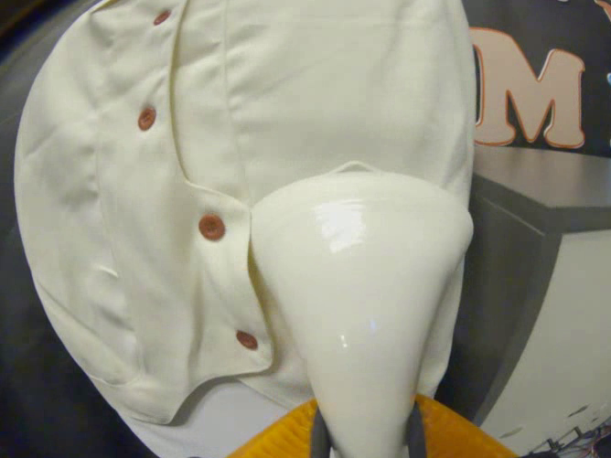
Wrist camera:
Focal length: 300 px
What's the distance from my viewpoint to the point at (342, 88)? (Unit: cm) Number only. 14.1
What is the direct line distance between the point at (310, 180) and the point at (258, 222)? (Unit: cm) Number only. 3.6
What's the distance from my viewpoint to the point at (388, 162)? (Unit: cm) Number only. 15.2
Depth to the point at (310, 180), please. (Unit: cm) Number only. 15.0
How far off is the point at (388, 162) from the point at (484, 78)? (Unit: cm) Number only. 49.2
